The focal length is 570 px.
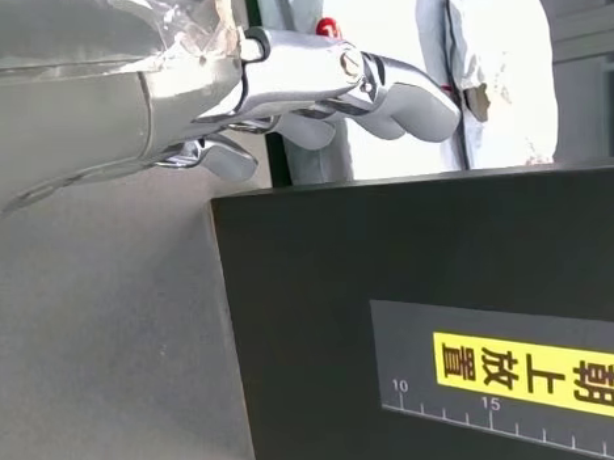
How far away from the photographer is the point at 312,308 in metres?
0.255

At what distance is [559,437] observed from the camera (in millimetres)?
189

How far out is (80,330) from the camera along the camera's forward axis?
23.0 cm

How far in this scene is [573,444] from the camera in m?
0.187

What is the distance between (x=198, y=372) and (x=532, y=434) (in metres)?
0.157

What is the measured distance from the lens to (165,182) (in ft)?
0.874

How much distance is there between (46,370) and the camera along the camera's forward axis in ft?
0.716

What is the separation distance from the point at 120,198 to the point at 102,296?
4.3 cm

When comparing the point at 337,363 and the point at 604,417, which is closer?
the point at 604,417

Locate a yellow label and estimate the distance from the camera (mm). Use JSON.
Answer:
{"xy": [580, 383], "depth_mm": 182}

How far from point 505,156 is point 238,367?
248mm

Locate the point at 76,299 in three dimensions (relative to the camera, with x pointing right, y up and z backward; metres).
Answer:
(-0.093, -0.028, -0.229)

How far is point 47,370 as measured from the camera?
0.218m

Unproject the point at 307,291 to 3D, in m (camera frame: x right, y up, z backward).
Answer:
(0.000, -0.028, -0.255)

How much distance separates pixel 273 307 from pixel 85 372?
88 mm

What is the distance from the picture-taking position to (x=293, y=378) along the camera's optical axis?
27.3cm

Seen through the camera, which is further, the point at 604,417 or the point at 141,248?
the point at 141,248
